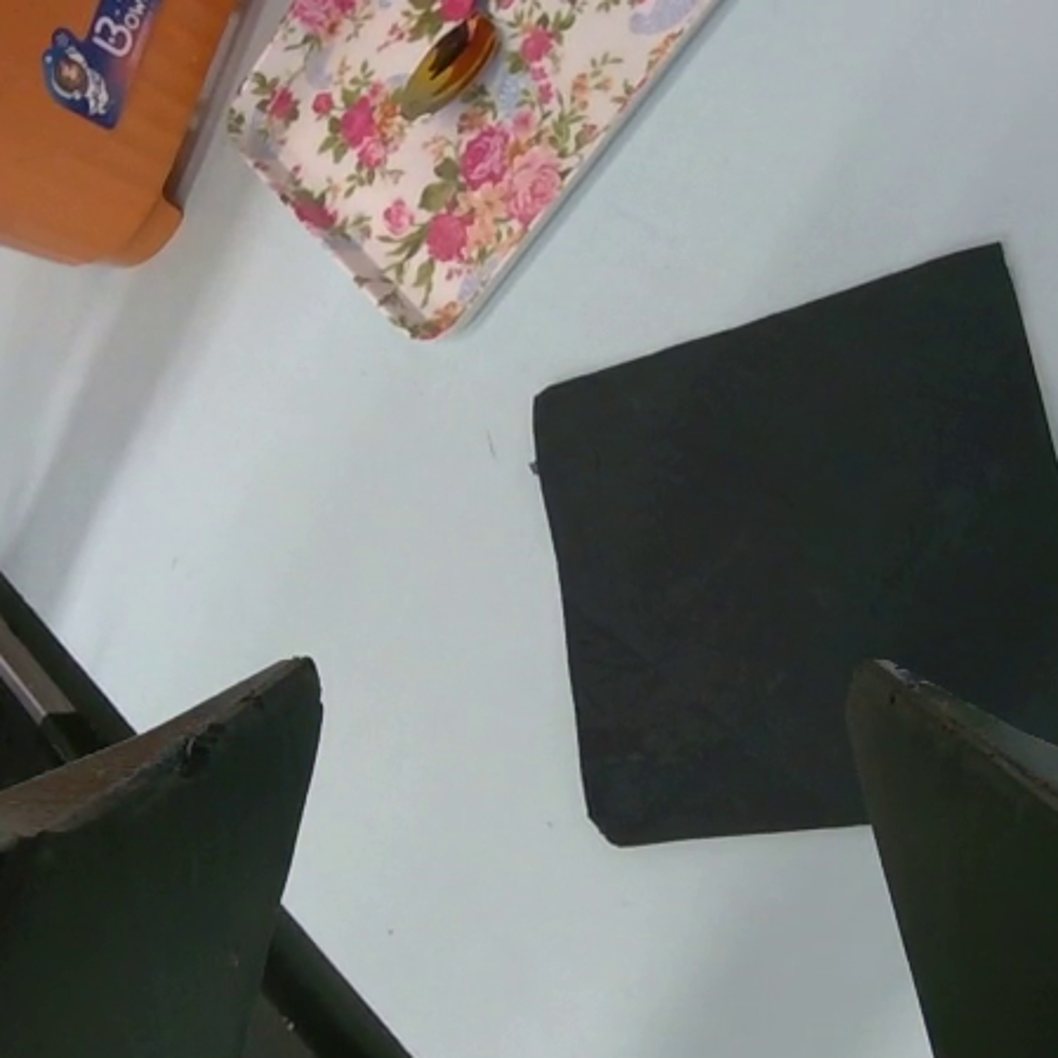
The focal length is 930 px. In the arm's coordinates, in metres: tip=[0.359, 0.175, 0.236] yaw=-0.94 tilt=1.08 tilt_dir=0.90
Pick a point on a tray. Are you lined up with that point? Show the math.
Tray: at (463, 166)
Where the gripper would land if lowered vertically: (851, 682)
Gap right in the image ≈ -0.170 m
Gap up in the image ≈ 0.245 m
Image right, in the arm's axes = (cos(yaw), sin(yaw)) = (cos(-0.94), sin(-0.94)) = (0.590, -0.808)
Image up, in the arm's axes = (-sin(yaw), cos(yaw)) = (0.808, 0.590)
Move = gap right × image right + gap up × image up = -0.170 × (0.590, -0.808) + 0.245 × (0.808, 0.590) = (0.098, 0.282) m
Goal = tip + move = (0.359, 0.175) + (0.098, 0.282) = (0.457, 0.457) m
Length of the move = √(0.098² + 0.282²) = 0.299 m
Lined up (within 0.02 m)? 0.299 ≥ 0.02, so no
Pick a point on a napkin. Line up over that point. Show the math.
Napkin: at (816, 543)
Where the gripper would land if lowered vertically: (851, 682)
Gap right in the image ≈ -0.010 m
Gap up in the image ≈ 0.052 m
Image right, in the arm's axes = (cos(yaw), sin(yaw)) = (cos(-0.94), sin(-0.94)) = (0.590, -0.808)
Image up, in the arm's axes = (-sin(yaw), cos(yaw)) = (0.808, 0.590)
Move = gap right × image right + gap up × image up = -0.010 × (0.590, -0.808) + 0.052 × (0.808, 0.590) = (0.036, 0.039) m
Goal = tip + move = (0.359, 0.175) + (0.036, 0.039) = (0.395, 0.214) m
Length of the move = √(0.036² + 0.039²) = 0.053 m
Lined up to begin with (within 0.02 m)? 0.053 ≥ 0.02, so no
